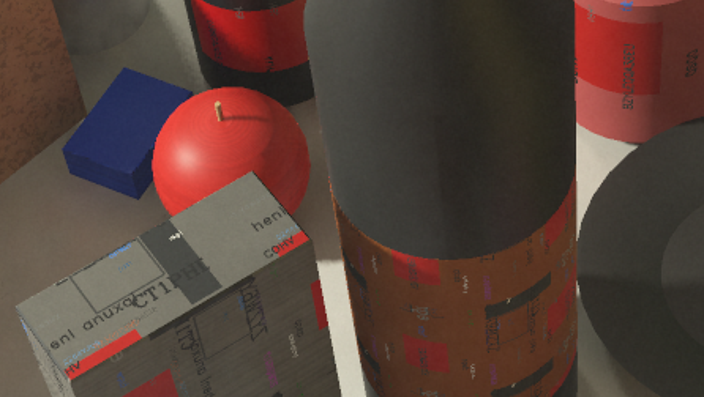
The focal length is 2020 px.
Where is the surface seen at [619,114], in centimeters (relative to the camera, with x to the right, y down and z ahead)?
(11.8, -3.7, 88.9)

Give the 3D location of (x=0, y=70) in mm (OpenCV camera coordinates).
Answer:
(-153, -56, 888)

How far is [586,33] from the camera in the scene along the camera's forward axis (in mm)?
859

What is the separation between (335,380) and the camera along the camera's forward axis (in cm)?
75.2

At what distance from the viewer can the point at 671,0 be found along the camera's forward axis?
32.73 inches

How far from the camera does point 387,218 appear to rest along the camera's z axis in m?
0.68

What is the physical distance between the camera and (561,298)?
2.440 feet

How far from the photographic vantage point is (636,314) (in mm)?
842

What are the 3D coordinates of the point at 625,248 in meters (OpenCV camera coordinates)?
(0.117, 0.021, 0.863)

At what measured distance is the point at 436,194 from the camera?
0.66 m

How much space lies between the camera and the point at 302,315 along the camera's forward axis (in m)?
0.71

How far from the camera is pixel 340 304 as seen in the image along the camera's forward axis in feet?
2.86
